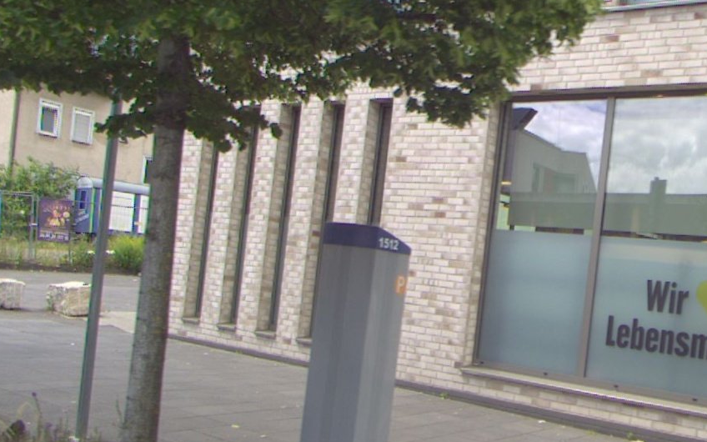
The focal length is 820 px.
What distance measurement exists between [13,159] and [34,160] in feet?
2.93

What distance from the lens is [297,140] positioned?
42.0 ft

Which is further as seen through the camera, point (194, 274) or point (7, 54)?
point (194, 274)

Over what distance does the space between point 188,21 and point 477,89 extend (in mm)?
1314

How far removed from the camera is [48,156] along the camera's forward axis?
140 feet

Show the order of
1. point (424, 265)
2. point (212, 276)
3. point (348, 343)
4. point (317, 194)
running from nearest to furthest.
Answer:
1. point (348, 343)
2. point (424, 265)
3. point (317, 194)
4. point (212, 276)

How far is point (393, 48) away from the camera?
2.96 metres

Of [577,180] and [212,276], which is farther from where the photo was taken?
[212,276]

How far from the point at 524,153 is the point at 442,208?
1.23 meters

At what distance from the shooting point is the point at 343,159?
11609 millimetres

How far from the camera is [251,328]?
41.2 ft

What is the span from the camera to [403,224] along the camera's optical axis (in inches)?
423

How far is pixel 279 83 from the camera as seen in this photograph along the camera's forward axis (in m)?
5.71

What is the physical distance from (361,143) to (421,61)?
26.3 ft

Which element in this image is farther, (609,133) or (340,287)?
(609,133)

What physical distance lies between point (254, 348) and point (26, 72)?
9.05m

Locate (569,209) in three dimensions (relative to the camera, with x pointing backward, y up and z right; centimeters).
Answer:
(-962, 15, 257)

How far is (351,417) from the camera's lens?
4.44 meters

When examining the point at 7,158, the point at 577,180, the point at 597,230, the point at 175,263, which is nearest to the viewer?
the point at 175,263

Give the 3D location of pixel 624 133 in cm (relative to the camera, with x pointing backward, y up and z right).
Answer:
(-924, 100, 312)

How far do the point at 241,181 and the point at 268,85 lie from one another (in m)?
7.84

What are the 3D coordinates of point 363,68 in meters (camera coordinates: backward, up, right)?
(-3.51, 0.59, 0.05)

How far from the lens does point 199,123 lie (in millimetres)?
4213
